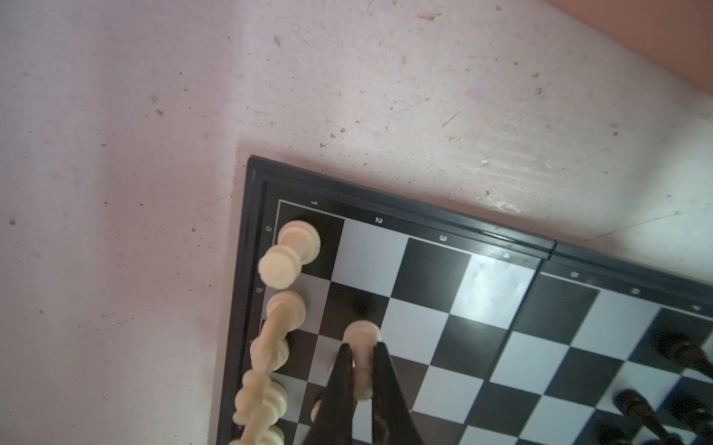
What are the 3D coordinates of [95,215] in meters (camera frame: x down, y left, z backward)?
(-0.002, 0.138, -0.130)

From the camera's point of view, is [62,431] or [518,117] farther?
[62,431]

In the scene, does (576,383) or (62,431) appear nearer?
(576,383)

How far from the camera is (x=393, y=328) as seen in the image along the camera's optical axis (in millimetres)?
114

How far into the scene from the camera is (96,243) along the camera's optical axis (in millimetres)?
135

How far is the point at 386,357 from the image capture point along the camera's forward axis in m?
0.084

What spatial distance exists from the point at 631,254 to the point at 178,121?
0.225m

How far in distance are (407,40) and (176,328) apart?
18.6cm

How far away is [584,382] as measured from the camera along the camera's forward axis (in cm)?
11.7

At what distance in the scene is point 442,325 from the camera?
0.112 metres

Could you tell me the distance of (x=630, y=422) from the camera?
0.400 ft

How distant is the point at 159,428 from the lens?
0.554ft

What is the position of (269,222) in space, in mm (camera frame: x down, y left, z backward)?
(1, 37, -105)

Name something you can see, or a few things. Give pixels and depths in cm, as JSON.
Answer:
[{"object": "pawn", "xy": [360, 333], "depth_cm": 9.8}]

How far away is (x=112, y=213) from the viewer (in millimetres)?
129

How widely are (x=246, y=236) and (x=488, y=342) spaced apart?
0.116m

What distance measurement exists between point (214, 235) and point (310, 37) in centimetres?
10.0
